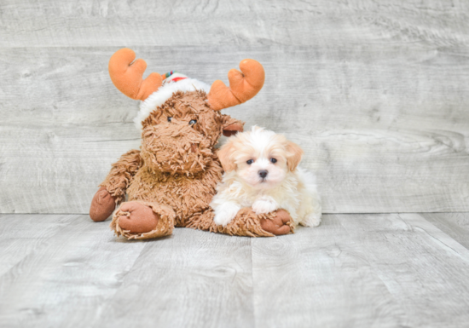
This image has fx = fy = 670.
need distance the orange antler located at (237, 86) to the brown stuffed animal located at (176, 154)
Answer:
0.17 meters
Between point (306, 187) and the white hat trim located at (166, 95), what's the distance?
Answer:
0.33 meters
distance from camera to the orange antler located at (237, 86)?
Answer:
1.28 meters
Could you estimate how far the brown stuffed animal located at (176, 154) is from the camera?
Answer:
1.27 meters
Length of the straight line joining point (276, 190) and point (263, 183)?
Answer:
0.05 meters
